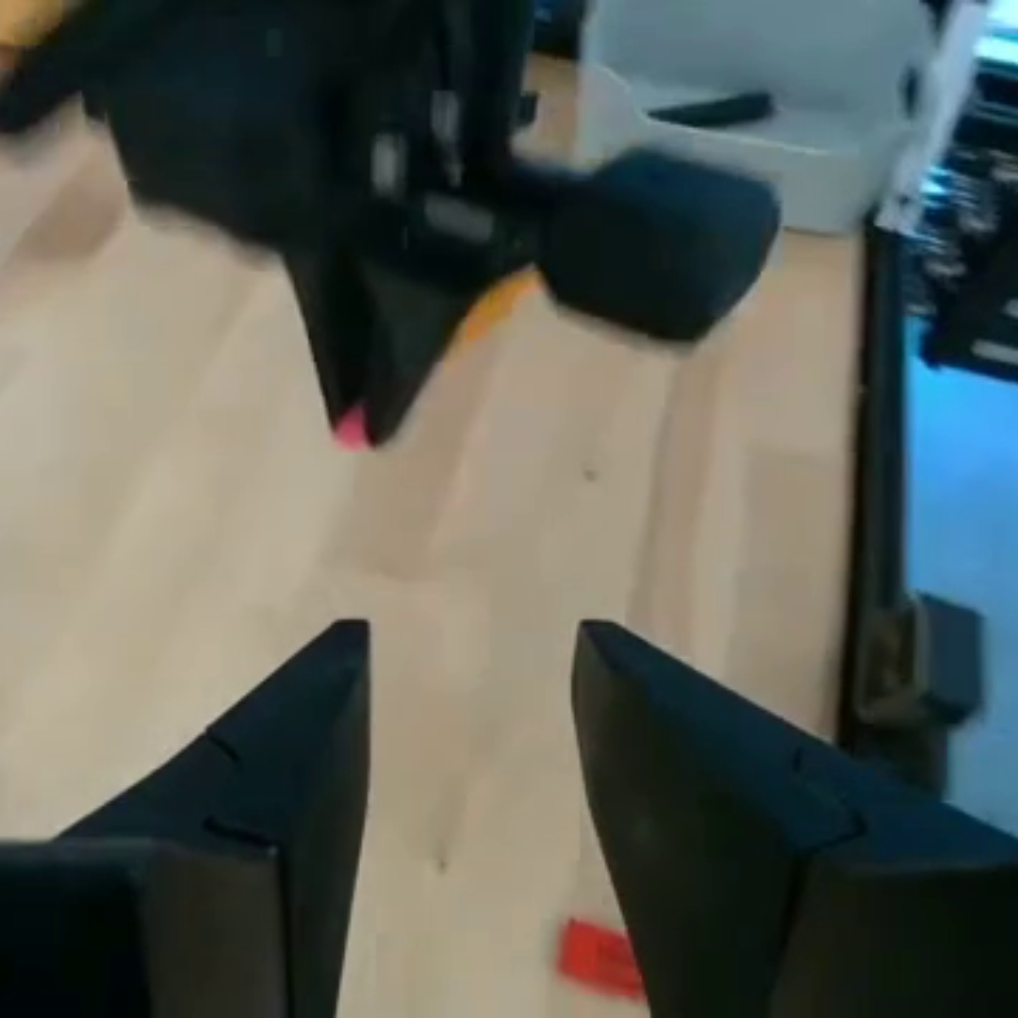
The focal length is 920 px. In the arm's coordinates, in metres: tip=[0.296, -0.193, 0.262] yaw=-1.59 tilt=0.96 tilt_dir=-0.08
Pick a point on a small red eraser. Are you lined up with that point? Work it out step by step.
Small red eraser: pixel (598, 965)
Going straight down, the gripper lands at: (344, 998)
Offset right in the picture ~ 0.091 m
Offset up in the picture ~ 0.011 m
Picture right, in the arm's axes = (cos(yaw), sin(yaw)) = (cos(-1.59), sin(-1.59)) = (-0.019, -1.000)
Picture up, in the arm's axes = (-sin(yaw), cos(yaw)) = (1.000, -0.019)
Move = offset right * picture right + offset up * picture up = 0.091 * (-0.019, -1.000) + 0.011 * (1.000, -0.019) = (0.009, -0.091) m
New position = tip + move = (0.296, -0.193) + (0.009, -0.091) = (0.305, -0.284) m
Length of the move = sqrt(0.009**2 + (-0.091)**2) = 0.091 m
Lined up (within 0.02 m)? 0.091 >= 0.02, so no
